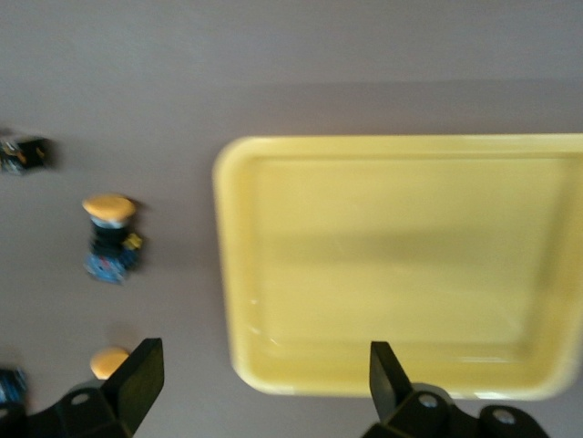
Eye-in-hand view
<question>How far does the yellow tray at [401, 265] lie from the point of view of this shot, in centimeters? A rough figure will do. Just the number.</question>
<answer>34</answer>
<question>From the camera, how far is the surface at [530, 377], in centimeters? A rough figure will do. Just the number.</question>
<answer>36</answer>
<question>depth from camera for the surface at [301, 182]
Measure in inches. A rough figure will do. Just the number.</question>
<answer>12</answer>
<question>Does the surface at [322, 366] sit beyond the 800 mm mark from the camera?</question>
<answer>no</answer>
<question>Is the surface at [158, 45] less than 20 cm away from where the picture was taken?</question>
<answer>no</answer>
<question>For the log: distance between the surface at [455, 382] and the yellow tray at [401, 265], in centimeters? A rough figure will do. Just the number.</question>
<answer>14</answer>
